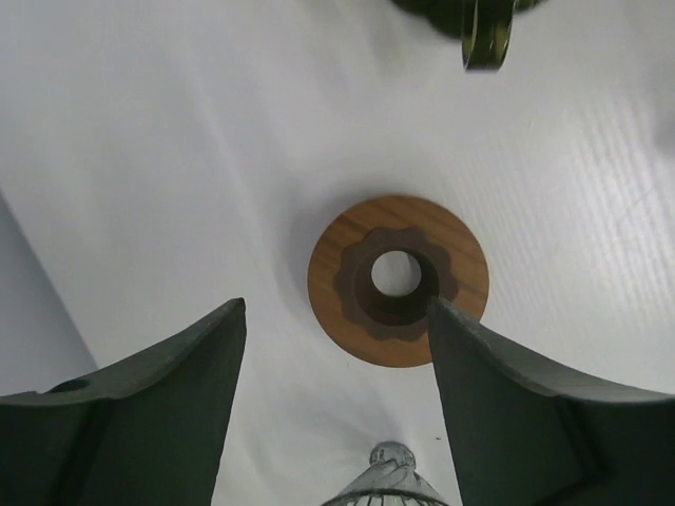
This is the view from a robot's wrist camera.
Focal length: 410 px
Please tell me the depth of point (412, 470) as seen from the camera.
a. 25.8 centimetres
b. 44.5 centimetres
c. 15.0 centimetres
a.
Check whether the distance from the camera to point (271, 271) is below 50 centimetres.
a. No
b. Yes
b.
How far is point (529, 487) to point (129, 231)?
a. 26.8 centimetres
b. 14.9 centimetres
a.
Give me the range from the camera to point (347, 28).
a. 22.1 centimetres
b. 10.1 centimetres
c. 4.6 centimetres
a.
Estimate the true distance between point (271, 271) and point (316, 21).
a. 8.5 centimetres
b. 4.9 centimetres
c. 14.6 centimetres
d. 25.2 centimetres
c.
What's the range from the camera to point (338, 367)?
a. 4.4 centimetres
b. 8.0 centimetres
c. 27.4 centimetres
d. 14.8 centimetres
c.
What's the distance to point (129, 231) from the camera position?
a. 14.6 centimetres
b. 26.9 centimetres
b.
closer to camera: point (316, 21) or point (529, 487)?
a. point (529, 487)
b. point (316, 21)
a.
